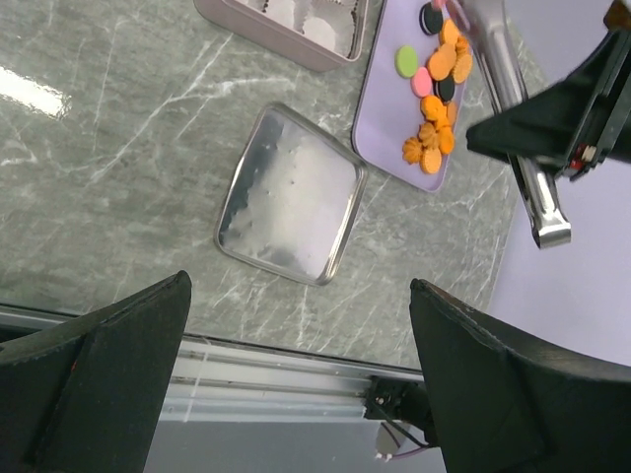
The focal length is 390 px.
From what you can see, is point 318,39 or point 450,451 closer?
point 450,451

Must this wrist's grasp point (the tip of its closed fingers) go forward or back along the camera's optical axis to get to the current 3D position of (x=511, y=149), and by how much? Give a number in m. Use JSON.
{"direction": "forward", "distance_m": 0.159}

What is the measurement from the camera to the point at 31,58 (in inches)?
12.14

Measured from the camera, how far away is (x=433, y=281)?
70.0 cm

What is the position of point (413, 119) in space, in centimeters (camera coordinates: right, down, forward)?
(15.6, -18.7, 60.3)

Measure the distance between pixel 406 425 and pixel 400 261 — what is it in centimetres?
28.8

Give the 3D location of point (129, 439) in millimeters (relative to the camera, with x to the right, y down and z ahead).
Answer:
(-49, 54, 102)

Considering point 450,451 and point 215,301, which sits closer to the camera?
point 450,451

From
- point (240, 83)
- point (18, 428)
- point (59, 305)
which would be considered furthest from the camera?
point (240, 83)

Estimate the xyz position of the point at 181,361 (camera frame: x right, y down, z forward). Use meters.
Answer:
(-0.144, 0.134, 0.420)

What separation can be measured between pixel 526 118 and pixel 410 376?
20.17 inches

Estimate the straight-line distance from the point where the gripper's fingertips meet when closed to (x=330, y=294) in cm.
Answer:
40.2

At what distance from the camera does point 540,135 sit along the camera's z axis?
298 mm

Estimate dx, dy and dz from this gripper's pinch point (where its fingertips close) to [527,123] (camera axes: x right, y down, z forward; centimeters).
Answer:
(17.5, -10.9, 15.2)

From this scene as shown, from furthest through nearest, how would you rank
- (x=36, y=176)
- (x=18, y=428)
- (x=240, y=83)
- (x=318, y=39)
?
(x=318, y=39), (x=240, y=83), (x=36, y=176), (x=18, y=428)

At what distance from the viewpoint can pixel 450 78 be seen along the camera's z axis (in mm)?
626

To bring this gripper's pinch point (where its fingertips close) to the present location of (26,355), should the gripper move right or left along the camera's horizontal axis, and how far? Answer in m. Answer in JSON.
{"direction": "left", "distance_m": 0.048}

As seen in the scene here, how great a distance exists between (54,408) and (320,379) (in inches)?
20.22

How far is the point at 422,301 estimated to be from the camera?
13.3cm

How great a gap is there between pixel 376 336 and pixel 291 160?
1.045 feet

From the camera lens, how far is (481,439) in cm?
8.6

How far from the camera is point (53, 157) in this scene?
0.326 metres

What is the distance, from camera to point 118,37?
0.345m

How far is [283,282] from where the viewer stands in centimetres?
49.2

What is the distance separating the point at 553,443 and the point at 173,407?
1.417 feet

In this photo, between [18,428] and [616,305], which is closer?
[18,428]

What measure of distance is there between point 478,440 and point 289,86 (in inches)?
17.48
